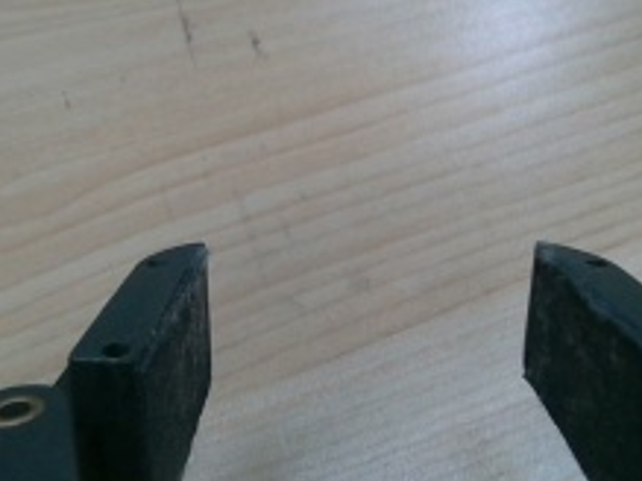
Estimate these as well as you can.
[request] How much distance separates the camera from the spot at pixel (511, 344)? Report lengths in millimeters.
[reply] 141
[request] Say whether the spot at pixel (274, 385) is located less than 85 mm from the camera that shot this. Reply YES or NO.
[reply] NO.
[request] For this image, is the spot at pixel (247, 21) less than 100 mm away from the camera? Reply YES or NO.
[reply] NO.
[request] Compare the spot at pixel (488, 24) with the spot at pixel (259, 206): which one is closer to the camera?
[reply] spot at pixel (259, 206)
[request] I want to know how far the spot at pixel (45, 224) is from the camera. Report lengths in millimeters.
[reply] 171
[request] Tell me the distance from the viewpoint to the spot at pixel (576, 236). Report lengths in millimeters.
[reply] 158
